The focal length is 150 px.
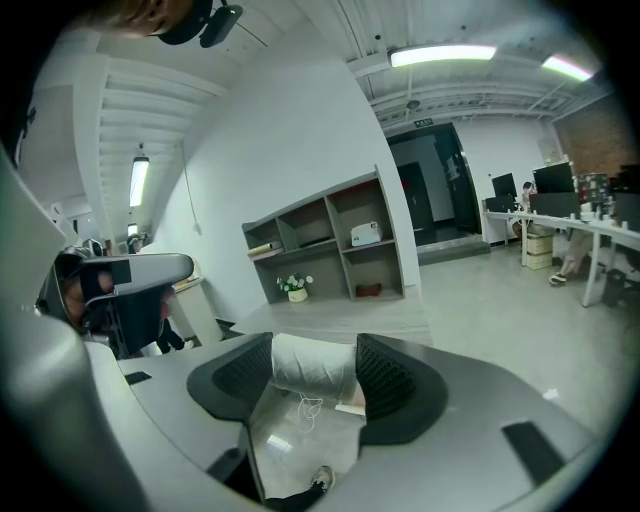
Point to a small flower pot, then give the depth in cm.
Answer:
(293, 289), 89.5 cm

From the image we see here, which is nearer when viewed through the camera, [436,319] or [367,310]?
[367,310]

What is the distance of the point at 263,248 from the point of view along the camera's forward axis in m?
0.82

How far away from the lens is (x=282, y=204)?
862 mm

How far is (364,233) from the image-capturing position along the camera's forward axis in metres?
0.64

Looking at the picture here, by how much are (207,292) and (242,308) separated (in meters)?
0.75

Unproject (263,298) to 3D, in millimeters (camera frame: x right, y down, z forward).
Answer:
(-443, 323, 1156)

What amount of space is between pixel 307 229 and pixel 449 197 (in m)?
3.69

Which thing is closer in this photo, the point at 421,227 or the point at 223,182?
the point at 223,182

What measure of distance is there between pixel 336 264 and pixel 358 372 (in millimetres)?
755

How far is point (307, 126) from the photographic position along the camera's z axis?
2.195 ft

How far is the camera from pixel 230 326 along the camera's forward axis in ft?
5.32

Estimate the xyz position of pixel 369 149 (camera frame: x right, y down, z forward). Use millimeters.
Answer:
(242, -516, 598)

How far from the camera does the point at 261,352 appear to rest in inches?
3.11

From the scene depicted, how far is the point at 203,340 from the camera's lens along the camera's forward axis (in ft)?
4.13

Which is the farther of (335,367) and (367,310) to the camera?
(367,310)

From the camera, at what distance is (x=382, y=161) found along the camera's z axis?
1.946ft

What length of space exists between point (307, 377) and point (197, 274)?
88.12 inches
